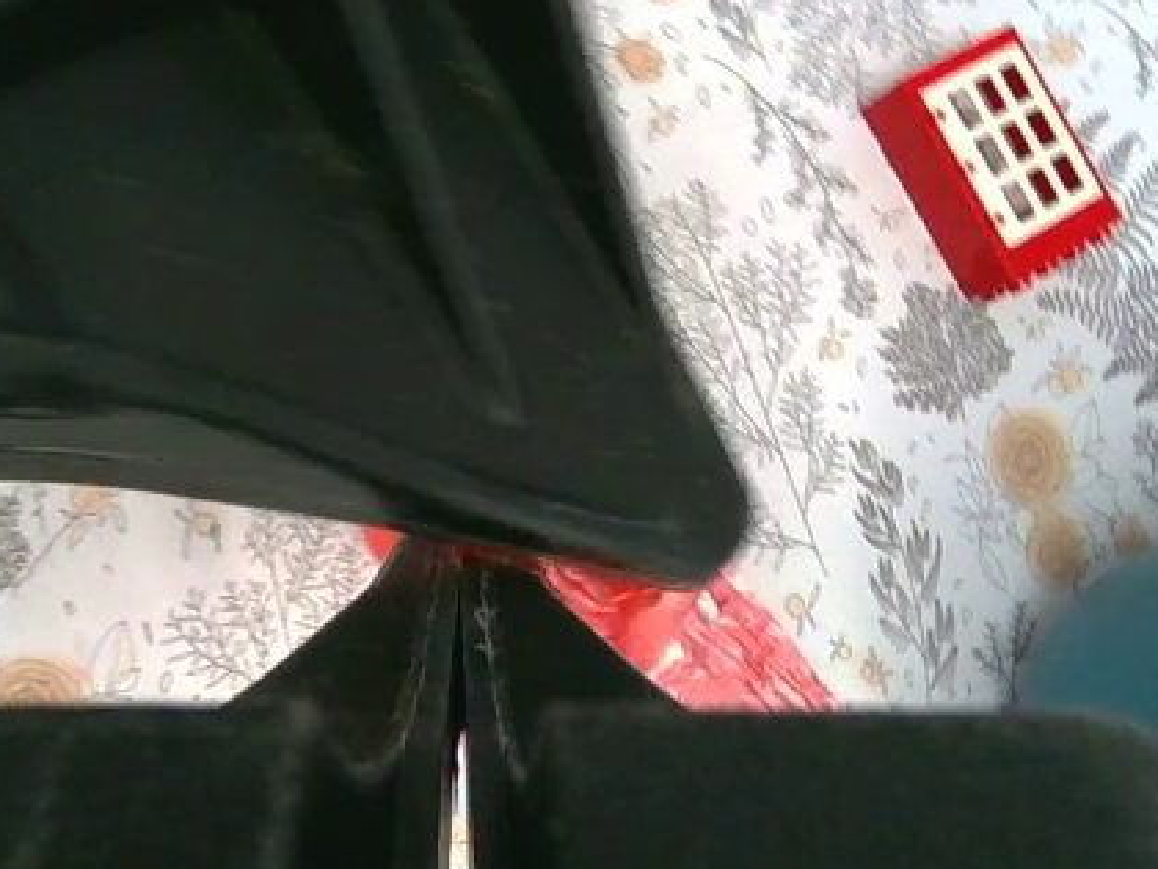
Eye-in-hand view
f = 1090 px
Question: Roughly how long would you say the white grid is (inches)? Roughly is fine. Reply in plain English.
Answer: close to 3 inches

